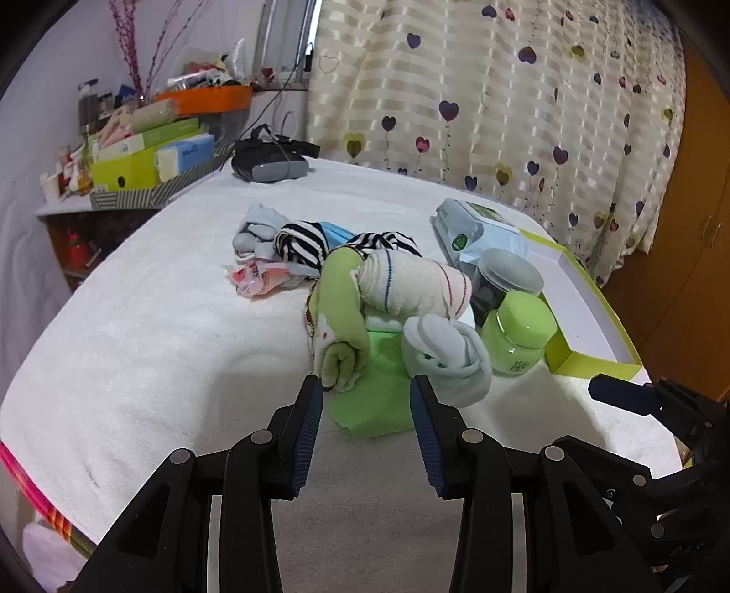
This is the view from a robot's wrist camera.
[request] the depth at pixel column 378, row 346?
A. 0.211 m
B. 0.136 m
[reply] A
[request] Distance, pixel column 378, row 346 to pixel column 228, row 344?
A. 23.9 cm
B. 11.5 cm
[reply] B
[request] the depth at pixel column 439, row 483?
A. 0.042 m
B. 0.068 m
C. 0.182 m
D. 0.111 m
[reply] B
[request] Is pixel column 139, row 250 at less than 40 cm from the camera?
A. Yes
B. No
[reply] A
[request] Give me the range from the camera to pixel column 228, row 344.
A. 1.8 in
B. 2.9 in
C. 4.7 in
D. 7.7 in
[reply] D
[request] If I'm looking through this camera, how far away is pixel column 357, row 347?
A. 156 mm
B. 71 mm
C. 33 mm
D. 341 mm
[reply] A
